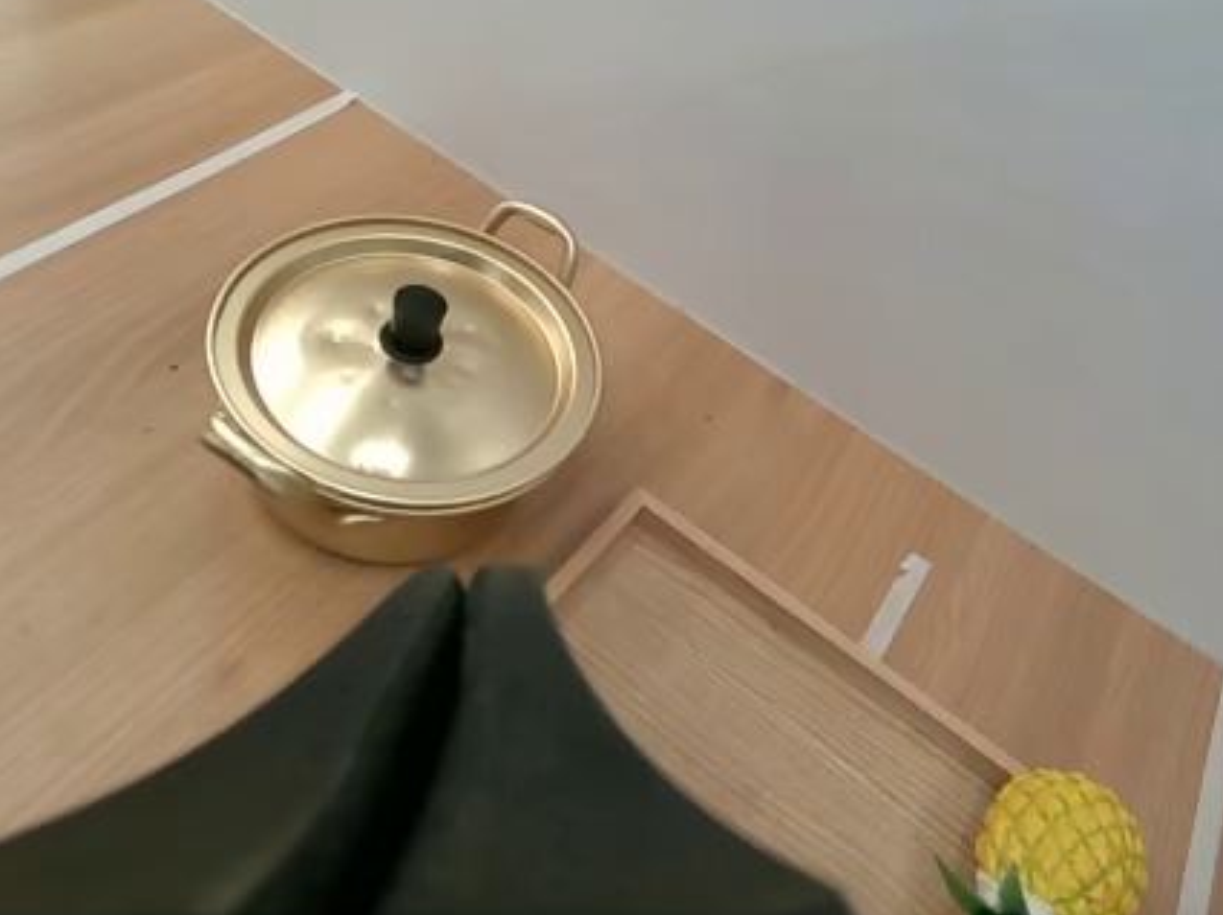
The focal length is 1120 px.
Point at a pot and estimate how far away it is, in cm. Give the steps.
Pixel: (404, 366)
Endpoints: (222, 407), (600, 367)
Span in pixels = sqrt((600 - 222)**2 + (407 - 367)**2) = 380 px
Physical span ~ 16.3 cm
Distance from the camera = focal length * physical span / span in pixels = 1120 * 16.3 / 380 = 48.0 cm
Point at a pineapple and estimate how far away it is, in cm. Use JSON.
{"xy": [1063, 864], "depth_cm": 39.9}
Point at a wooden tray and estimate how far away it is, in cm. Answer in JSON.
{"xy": [761, 712], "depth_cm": 47.5}
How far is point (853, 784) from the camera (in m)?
0.46
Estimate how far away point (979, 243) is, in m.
0.54
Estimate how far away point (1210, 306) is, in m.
0.49
